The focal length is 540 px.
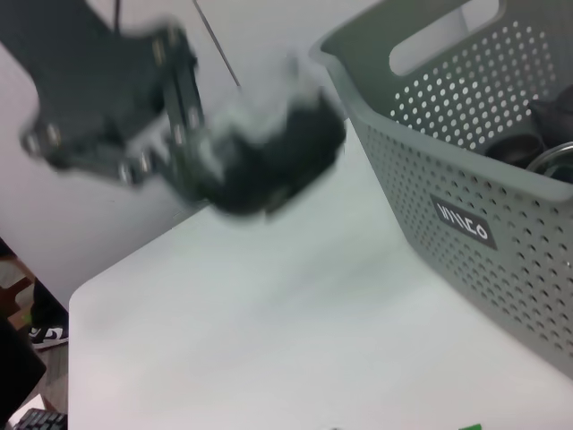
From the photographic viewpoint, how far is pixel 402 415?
0.354 metres

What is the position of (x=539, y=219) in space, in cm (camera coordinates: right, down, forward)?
(11.2, 0.0, 24.7)

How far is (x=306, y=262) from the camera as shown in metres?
0.538

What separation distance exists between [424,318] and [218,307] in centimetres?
21.7

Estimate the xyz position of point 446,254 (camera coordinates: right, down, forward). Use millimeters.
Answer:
(110, 26, 388)

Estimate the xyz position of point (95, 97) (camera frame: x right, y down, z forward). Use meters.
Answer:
(-0.114, -0.070, 0.318)

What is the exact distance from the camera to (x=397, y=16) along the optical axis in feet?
1.484

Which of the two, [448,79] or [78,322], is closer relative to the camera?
[448,79]

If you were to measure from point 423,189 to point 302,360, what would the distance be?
0.566 ft

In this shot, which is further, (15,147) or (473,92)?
(15,147)

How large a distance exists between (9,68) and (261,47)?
314 millimetres

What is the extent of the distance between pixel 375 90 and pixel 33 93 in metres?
0.445

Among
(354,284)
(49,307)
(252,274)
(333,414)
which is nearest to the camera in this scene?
(333,414)

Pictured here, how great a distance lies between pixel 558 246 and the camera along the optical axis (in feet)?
0.812

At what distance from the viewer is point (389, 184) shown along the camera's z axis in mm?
425

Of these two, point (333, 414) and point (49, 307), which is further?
point (49, 307)

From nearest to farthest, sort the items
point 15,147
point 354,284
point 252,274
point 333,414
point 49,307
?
point 333,414, point 354,284, point 252,274, point 15,147, point 49,307

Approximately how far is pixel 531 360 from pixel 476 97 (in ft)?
0.852

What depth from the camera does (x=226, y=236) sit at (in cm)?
65.4

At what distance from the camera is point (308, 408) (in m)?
0.391

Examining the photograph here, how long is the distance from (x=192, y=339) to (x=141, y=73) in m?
0.282

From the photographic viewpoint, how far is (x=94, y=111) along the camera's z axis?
321mm

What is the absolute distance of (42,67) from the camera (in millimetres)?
304
